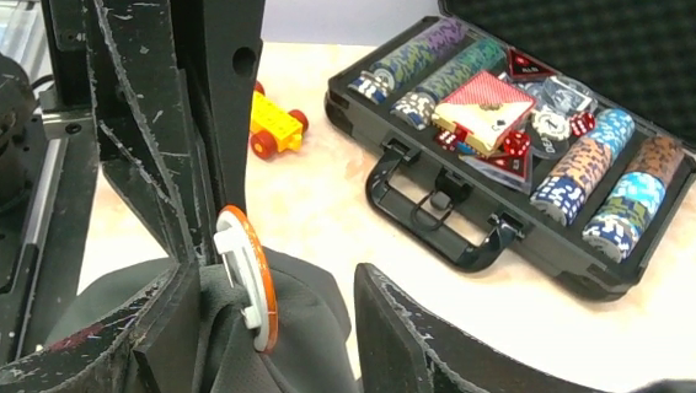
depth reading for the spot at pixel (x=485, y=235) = 20.3 in
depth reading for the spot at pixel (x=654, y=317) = 20.0 in
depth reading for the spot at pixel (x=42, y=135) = 18.8 in
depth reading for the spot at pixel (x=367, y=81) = 21.5 in
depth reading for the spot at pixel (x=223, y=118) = 6.1 in
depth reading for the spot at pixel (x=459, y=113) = 20.5 in
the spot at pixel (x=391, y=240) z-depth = 19.8 in
